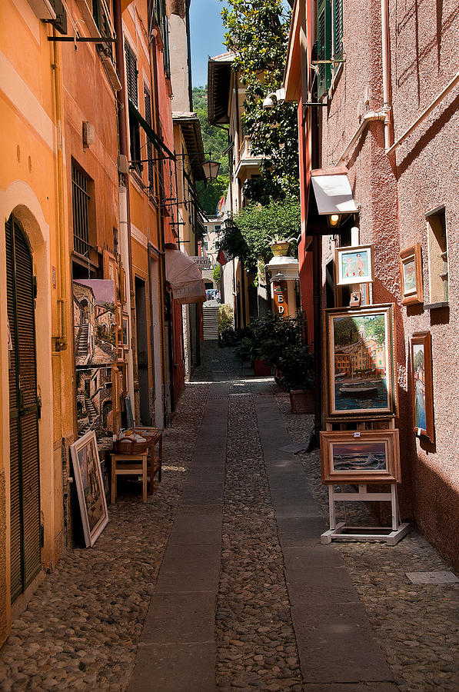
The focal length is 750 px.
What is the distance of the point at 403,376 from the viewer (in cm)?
662

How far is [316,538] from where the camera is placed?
635 centimetres

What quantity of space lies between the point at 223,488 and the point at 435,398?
357cm

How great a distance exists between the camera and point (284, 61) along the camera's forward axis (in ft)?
66.3

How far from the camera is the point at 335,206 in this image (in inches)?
306

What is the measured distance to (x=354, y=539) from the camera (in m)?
6.16

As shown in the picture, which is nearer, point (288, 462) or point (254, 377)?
point (288, 462)

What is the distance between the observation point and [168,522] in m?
7.18

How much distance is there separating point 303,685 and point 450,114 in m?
3.63

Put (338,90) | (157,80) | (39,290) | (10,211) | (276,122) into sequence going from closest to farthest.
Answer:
(10,211), (39,290), (338,90), (157,80), (276,122)

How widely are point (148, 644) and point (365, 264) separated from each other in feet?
12.1

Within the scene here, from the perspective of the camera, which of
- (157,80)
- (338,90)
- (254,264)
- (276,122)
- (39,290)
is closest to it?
(39,290)

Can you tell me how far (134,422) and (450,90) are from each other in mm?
6282

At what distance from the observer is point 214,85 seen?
33750 mm

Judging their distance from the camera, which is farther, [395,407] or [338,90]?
[338,90]

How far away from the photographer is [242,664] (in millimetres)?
3971

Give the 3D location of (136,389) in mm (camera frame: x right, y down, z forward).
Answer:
(-1309, 611, 10602)

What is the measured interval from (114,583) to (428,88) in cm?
426

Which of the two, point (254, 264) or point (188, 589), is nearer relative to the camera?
point (188, 589)

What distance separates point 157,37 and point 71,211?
1021cm

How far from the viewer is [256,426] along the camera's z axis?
45.3 ft

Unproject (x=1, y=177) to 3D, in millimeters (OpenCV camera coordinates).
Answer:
(-1330, -978, 4387)

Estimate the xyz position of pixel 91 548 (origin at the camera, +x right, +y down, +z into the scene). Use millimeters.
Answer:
(-1141, 1680, 6246)
